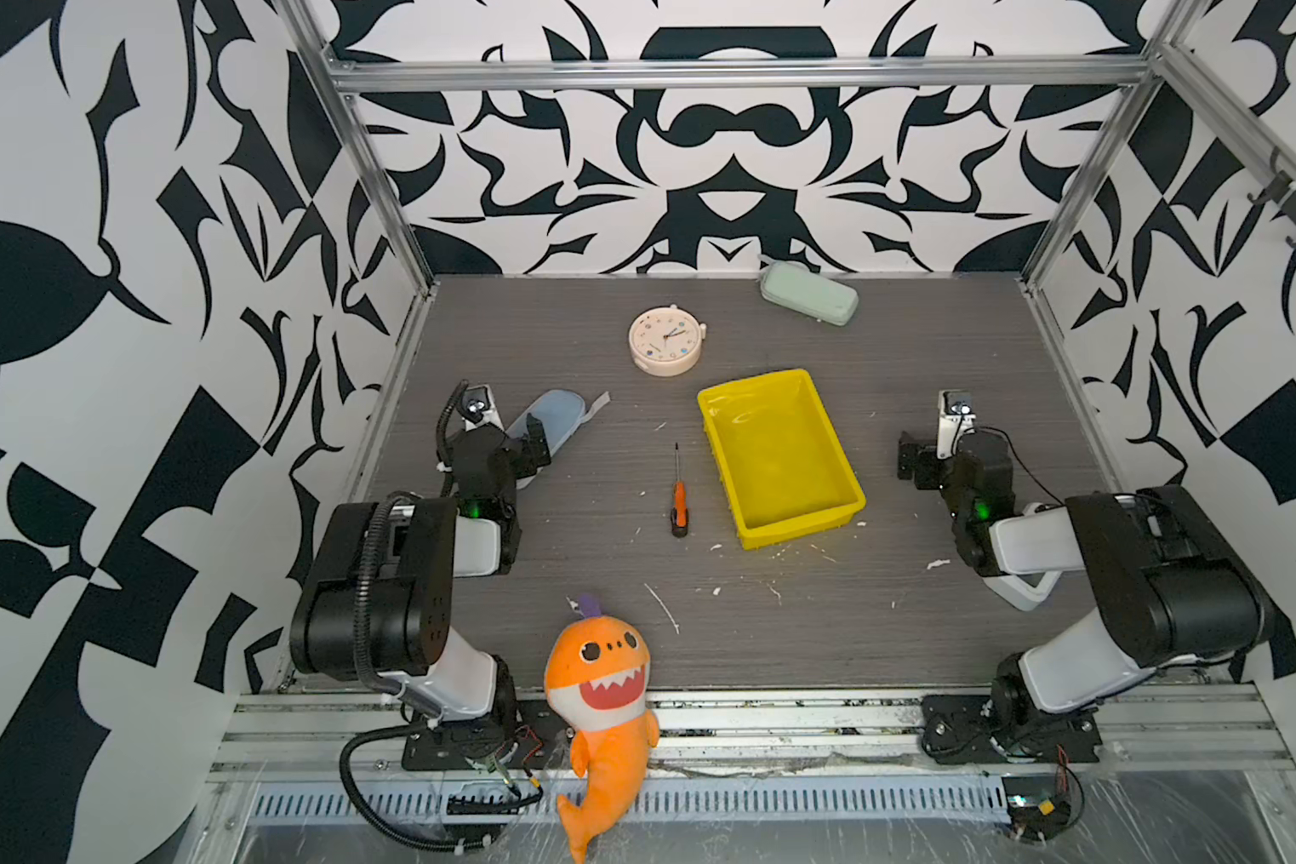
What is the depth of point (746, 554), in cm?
89.4
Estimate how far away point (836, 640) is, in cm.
82.1
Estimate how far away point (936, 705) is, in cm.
76.8
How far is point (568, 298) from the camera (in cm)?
121.8
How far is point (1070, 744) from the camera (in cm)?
74.0
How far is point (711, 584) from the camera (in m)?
0.872
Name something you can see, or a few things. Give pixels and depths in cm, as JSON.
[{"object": "yellow plastic bin", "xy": [786, 472], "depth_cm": 98.7}, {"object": "green glasses case", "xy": [790, 286], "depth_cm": 119.3}, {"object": "orange shark plush toy", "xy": [595, 677], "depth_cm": 71.3}, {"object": "blue glasses case", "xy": [561, 412], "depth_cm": 101.8}]
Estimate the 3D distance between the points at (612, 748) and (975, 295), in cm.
97.1
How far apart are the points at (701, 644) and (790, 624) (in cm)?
11.8
